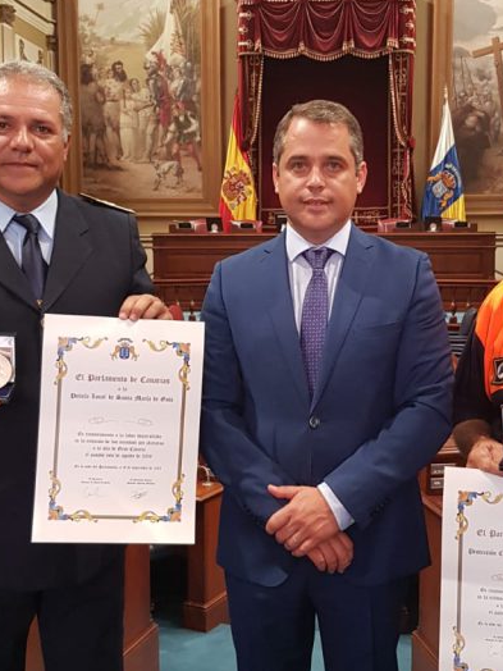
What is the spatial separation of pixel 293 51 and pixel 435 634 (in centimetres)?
1083

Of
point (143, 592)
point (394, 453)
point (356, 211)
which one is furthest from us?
point (356, 211)

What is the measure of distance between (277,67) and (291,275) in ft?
39.4

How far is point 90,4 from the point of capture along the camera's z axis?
1401 cm

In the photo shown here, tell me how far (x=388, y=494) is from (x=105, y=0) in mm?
13312

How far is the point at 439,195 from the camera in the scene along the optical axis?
13.1 metres

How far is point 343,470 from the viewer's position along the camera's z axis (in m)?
1.89

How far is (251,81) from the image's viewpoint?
42.8 ft

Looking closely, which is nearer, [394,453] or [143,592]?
[394,453]

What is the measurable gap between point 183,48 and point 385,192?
3563 millimetres

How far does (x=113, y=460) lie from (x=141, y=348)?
229mm

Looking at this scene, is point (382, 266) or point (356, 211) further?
point (356, 211)

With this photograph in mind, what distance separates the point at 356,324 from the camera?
1.99m

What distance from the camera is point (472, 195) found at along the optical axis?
13.8m

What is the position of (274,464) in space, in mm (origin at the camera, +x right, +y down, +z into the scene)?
(47, 263, 1964)

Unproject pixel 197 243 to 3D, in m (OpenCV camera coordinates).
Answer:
(-0.63, -1.08, 11.43)

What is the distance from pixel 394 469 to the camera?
1.88m

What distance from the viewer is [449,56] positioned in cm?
1368

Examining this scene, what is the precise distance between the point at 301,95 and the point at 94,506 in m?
12.3

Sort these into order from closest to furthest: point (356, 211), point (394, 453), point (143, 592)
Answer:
point (394, 453), point (143, 592), point (356, 211)

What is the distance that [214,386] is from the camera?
6.74 ft

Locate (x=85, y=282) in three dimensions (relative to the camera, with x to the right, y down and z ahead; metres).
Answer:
(-0.35, -0.11, 2.04)
